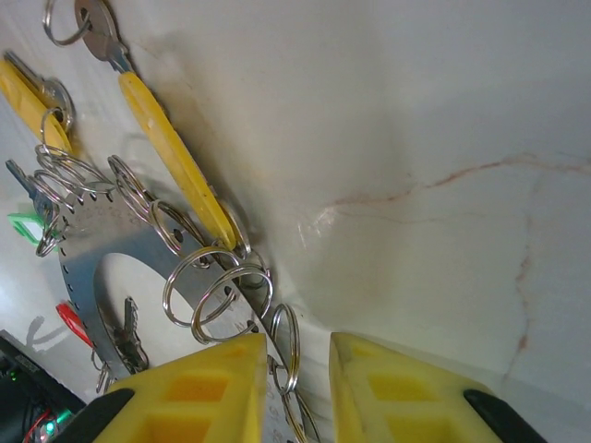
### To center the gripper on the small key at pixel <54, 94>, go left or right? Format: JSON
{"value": "left"}

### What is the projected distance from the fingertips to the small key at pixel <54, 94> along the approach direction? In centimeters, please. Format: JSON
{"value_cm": 5.9}

